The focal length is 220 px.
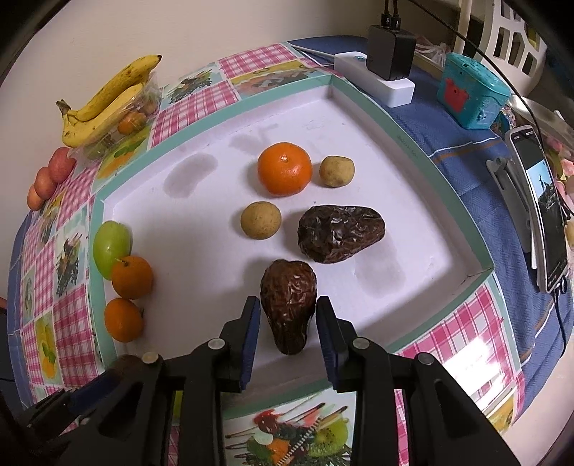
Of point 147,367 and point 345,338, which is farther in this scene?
point 345,338

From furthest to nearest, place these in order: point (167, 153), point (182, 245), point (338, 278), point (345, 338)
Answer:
point (167, 153), point (182, 245), point (338, 278), point (345, 338)

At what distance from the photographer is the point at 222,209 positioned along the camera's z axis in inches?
6.59

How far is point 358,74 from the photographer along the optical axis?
199 millimetres

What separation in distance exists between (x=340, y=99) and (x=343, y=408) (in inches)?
10.56

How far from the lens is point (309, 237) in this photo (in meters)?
0.120

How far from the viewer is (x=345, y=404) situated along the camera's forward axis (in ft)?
0.365

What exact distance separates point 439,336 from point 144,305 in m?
0.226

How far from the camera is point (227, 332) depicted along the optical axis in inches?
3.56

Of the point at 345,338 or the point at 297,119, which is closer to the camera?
the point at 345,338

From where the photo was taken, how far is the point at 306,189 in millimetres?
162

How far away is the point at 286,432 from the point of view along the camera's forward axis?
0.109 m

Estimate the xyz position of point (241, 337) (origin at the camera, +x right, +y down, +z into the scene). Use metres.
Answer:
(-0.019, 0.038, 0.087)

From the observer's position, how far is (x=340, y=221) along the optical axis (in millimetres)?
117

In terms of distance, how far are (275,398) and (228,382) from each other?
5.7cm

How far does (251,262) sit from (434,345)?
14.2 centimetres

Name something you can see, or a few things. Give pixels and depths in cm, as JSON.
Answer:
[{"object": "lone orange", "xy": [285, 168], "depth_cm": 13.7}]

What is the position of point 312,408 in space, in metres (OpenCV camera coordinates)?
(0.017, 0.105, 0.114)
